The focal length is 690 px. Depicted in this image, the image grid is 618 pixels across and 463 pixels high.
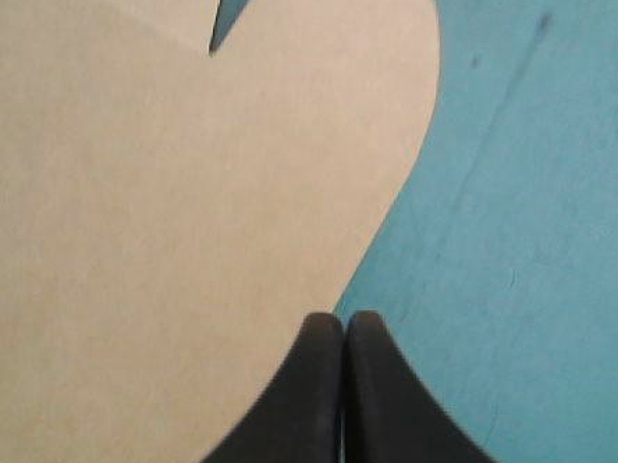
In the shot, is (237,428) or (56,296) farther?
(56,296)

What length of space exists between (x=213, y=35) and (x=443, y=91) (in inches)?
4.19

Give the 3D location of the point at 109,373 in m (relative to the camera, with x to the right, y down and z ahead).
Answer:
(-0.083, 0.059, 0.297)

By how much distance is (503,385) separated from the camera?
1.025ft

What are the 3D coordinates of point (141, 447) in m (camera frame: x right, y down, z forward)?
(-0.070, 0.090, 0.299)

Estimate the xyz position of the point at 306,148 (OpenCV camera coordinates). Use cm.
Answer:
(-0.1, -3.7, 30.3)

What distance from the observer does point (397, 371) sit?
9.7 cm

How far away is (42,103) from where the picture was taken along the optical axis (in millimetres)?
293

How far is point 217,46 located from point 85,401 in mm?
160

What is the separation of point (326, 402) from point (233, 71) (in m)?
0.231

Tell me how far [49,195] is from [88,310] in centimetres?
5.1

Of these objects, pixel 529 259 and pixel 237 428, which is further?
pixel 529 259

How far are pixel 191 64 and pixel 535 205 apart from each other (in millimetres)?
167

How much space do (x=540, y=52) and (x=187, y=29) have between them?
16.2 cm

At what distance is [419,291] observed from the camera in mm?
308

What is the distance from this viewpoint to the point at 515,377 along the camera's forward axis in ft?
1.027

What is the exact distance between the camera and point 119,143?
0.296 meters

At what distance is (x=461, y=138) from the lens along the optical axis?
31.0 cm

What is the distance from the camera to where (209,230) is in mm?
300

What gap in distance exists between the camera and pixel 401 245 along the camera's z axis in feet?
1.009

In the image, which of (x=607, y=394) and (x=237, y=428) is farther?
(x=607, y=394)
